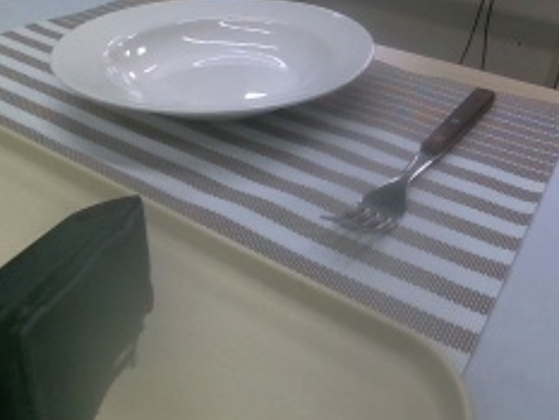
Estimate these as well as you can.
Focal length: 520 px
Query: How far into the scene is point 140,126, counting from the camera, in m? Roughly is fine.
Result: I'd say 0.33 m.
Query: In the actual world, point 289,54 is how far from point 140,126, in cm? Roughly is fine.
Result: ~13 cm
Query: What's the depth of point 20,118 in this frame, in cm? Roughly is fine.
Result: About 34 cm.
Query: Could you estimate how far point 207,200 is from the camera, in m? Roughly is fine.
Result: It's 0.27 m away.
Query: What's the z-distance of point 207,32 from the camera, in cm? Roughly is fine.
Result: Looks like 42 cm.
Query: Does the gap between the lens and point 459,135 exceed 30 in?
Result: nope
